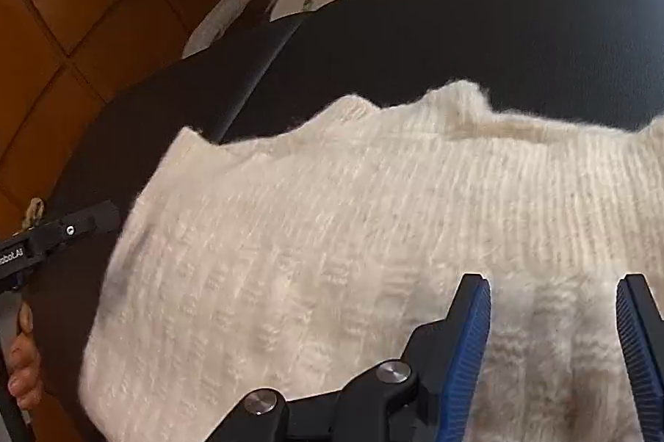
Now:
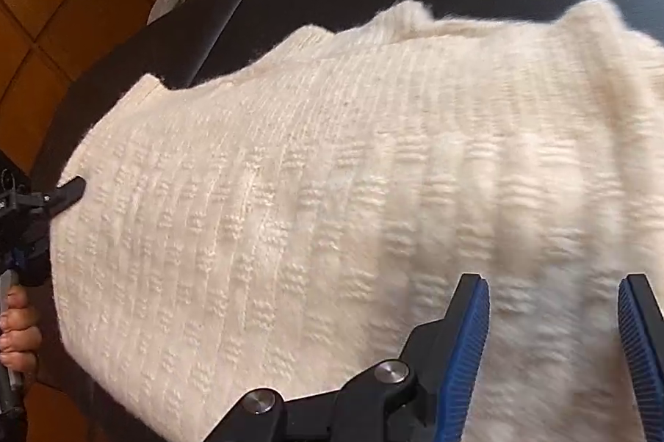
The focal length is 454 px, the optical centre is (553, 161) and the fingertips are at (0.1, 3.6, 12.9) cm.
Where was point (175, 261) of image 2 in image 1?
[199, 354]
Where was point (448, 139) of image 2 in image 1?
[515, 282]
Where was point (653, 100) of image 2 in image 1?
out of view
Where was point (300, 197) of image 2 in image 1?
[342, 322]
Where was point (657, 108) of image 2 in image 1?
out of view
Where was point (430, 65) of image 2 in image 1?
[493, 180]
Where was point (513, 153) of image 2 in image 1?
[589, 306]
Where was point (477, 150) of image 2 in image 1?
[549, 300]
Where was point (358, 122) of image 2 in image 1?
[410, 243]
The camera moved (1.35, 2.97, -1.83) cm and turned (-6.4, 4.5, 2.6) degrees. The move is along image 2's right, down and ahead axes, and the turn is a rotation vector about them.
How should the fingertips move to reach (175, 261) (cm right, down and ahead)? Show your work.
Same point in image 1: (199, 354)
Lens distortion: too large to triangulate
Depth ≈ 16.2 cm
Right of the camera ≈ -18.8 cm
Down from the camera ≈ 5.0 cm
Offset = (right, down, depth) - fingertips = (-18.8, 5.0, 16.2) - (0.1, 3.6, 12.9) = (-18.9, 1.4, 3.3) cm
Would closing now pinch that exact spot? no
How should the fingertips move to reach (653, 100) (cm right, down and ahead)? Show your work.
Same point in image 1: out of view, so can't triangulate
Depth ≈ 17.0 cm
Right of the camera = (x - centre x) × depth / focal length = (653 - 553) × 17.0 / 454 = 3.7 cm
Down from the camera = (y - centre y) × depth / focal length = (100 - 161) × 17.0 / 454 = -2.3 cm
Offset = (right, down, depth) - fingertips = (3.7, -2.3, 17.0) - (0.1, 3.6, 12.9) = (3.6, -5.9, 4.1) cm
Would closing now pinch that exact spot? no
